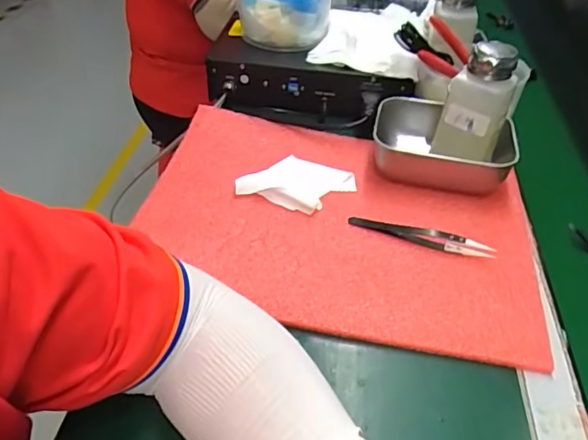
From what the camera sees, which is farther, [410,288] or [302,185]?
[302,185]

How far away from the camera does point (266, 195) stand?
0.479 meters

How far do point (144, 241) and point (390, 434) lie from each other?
19.8cm

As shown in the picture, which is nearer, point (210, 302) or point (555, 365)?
point (210, 302)

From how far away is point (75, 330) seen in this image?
25.8 cm

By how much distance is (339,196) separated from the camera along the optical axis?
49.4 cm

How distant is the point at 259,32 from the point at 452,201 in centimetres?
29.2

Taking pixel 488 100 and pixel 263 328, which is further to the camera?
pixel 488 100

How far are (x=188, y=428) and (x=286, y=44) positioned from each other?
44.1cm

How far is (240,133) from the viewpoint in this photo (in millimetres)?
548

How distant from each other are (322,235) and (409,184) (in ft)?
0.366

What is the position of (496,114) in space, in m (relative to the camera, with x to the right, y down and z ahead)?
(0.186, -0.097, 0.477)

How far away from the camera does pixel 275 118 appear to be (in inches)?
22.27

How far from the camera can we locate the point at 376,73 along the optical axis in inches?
22.49

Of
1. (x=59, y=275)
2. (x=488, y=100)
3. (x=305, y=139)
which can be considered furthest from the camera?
(x=305, y=139)

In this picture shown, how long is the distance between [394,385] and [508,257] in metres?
0.163

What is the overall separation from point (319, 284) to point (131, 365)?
175mm

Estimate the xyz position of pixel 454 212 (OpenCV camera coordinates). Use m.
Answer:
(0.150, -0.007, 0.485)

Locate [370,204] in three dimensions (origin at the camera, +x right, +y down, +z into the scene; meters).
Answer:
(0.073, -0.015, 0.493)

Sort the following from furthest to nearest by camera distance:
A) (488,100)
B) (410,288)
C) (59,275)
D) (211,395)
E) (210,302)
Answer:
1. (488,100)
2. (410,288)
3. (210,302)
4. (211,395)
5. (59,275)

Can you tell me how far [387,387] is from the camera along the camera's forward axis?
1.171 ft

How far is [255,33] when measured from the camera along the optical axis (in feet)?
1.972

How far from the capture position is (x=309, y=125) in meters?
0.567
